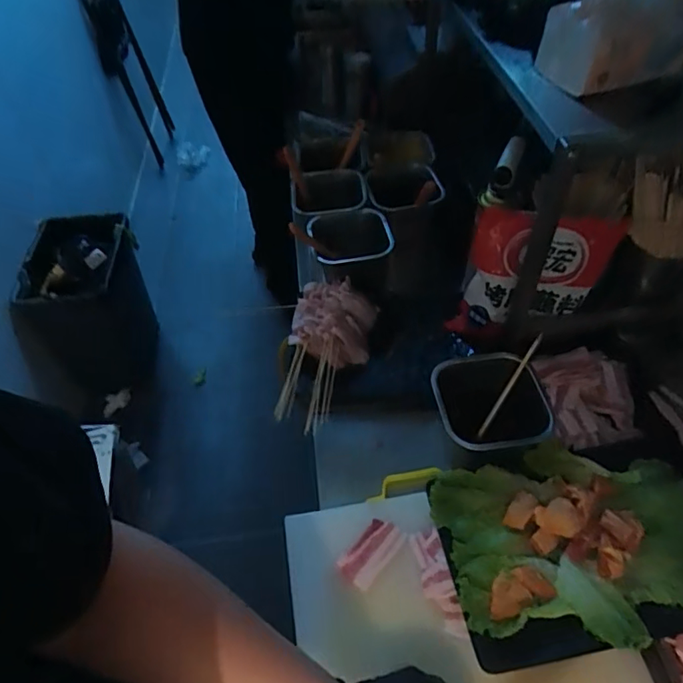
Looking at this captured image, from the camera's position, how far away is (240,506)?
145.0cm

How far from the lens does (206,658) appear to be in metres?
0.381

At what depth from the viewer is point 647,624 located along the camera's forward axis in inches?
20.13

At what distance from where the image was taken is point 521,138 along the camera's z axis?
2.497ft

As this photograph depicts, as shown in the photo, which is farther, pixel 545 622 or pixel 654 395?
pixel 654 395

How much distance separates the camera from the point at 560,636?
1.653ft

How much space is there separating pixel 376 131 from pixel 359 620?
89.4cm

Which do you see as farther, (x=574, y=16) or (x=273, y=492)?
(x=273, y=492)

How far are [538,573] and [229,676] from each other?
32.9cm

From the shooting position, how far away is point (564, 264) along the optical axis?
69.3 centimetres

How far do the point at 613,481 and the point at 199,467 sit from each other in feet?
3.933

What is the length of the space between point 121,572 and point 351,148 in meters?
0.855

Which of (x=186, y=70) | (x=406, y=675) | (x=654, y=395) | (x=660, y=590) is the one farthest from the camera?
(x=186, y=70)

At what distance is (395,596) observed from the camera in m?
0.575

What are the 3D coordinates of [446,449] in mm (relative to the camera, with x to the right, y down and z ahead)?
(144, 148, 726)

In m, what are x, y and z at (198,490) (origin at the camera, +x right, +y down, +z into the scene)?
(-0.401, 0.417, 1.477)

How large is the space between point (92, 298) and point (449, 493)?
1154 millimetres

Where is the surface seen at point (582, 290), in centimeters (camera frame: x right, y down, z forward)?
(32.7, -6.9, 71.7)

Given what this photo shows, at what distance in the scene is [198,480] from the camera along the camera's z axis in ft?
4.942

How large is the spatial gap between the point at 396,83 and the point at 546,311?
21.61 inches

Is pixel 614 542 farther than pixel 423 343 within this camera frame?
No

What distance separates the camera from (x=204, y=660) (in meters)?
0.381

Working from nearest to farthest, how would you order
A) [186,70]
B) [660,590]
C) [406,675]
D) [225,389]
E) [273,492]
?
1. [406,675]
2. [660,590]
3. [273,492]
4. [225,389]
5. [186,70]
